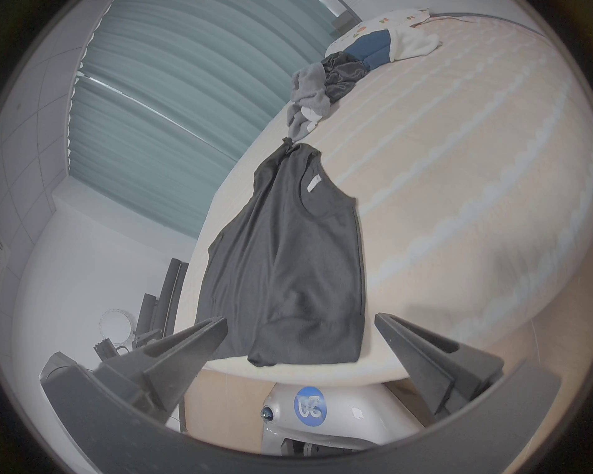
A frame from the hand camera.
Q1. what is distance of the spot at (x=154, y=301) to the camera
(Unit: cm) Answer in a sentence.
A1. That's 160.0 cm.

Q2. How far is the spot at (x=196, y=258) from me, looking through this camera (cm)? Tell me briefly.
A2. 86.2 cm from the camera.

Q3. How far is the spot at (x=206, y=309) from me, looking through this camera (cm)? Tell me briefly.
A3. Maybe 41.0 cm.

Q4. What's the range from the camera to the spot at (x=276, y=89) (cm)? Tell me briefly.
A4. Estimated at 111.3 cm.

